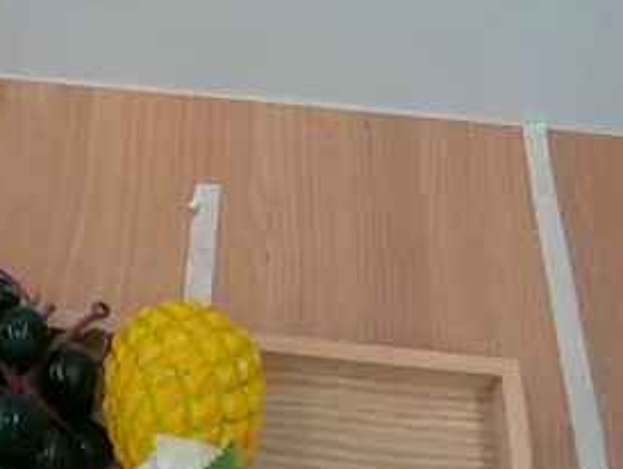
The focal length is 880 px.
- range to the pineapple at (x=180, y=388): 28.4 centimetres
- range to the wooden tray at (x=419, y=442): 35.0 centimetres
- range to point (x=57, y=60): 43.8 centimetres
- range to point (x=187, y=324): 30.2 centimetres
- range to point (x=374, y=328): 38.9 centimetres
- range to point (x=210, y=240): 40.5 centimetres
